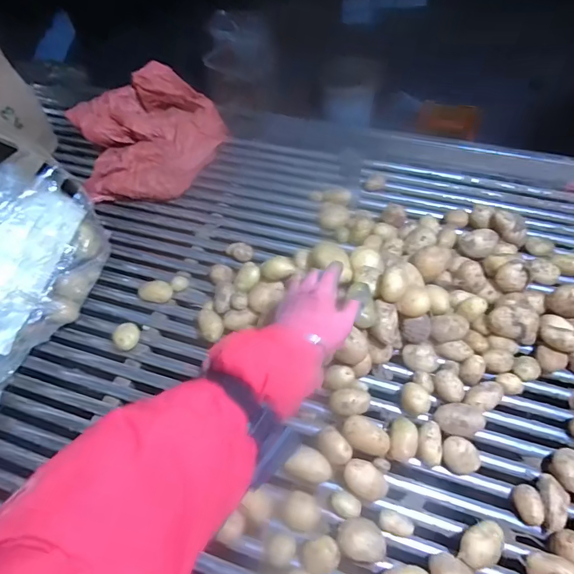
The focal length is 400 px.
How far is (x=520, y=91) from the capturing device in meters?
1.865

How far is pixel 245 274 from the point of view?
2.184 ft

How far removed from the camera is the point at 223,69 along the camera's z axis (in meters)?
1.744

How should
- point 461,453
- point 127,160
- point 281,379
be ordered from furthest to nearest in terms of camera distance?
1. point 127,160
2. point 461,453
3. point 281,379

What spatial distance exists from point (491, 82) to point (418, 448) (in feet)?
6.699

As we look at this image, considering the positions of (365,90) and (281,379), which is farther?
(365,90)

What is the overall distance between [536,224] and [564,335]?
26.4 cm

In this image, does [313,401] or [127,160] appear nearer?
[313,401]

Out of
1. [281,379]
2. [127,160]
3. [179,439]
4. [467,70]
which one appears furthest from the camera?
[467,70]

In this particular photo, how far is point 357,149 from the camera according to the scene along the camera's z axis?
83.0 cm

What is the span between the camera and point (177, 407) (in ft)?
1.091

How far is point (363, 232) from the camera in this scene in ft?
2.290

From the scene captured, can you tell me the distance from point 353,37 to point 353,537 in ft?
7.389

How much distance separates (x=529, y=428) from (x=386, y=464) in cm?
20.2

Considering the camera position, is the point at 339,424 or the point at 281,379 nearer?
the point at 281,379

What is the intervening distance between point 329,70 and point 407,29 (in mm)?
427

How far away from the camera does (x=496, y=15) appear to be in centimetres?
180.5

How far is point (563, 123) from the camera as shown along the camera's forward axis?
5.817 feet

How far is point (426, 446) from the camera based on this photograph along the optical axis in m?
0.503

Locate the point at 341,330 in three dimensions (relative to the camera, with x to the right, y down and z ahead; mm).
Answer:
(62, 50, 453)

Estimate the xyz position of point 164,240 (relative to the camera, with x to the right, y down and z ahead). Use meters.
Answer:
(-0.236, -0.089, 0.761)

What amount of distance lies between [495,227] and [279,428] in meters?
0.522

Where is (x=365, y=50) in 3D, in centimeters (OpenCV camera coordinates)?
(41.1, -124.1, 207.4)
